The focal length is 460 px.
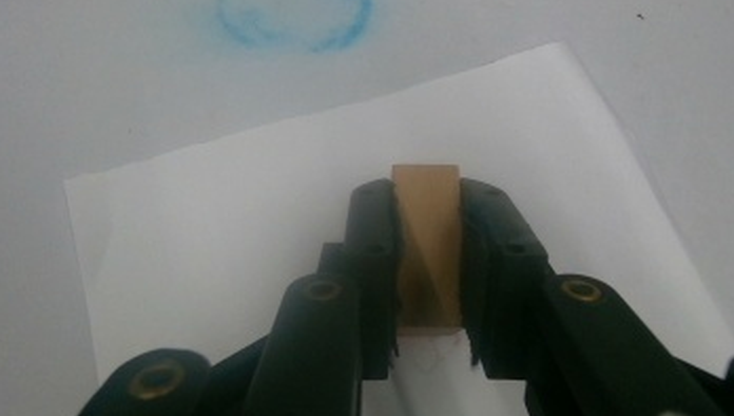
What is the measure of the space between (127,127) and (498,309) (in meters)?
0.109

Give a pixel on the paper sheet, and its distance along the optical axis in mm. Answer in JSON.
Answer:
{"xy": [203, 231], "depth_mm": 118}

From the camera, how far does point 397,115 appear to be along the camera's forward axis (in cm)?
13.2

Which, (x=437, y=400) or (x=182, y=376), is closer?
(x=182, y=376)

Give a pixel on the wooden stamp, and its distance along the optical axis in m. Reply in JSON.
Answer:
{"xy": [427, 239], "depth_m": 0.095}

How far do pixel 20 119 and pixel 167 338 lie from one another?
7.6 centimetres

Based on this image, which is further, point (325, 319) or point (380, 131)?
point (380, 131)

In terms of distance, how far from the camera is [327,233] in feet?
0.389

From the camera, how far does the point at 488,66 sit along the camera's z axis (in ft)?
0.456

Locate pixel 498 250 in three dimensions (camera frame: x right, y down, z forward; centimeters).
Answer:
(2.2, 0.7, 7.6)

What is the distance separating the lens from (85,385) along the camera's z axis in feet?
0.345

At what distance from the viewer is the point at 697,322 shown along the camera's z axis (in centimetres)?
11.2

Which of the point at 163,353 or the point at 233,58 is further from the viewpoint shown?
the point at 233,58

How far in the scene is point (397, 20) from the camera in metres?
0.145

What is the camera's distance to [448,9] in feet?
0.483

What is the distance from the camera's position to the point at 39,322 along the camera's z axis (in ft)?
0.360

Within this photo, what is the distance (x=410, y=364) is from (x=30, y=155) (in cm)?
11.3

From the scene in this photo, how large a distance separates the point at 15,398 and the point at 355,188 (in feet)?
0.291

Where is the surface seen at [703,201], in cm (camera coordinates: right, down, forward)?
(9.6, -0.2, 12.5)
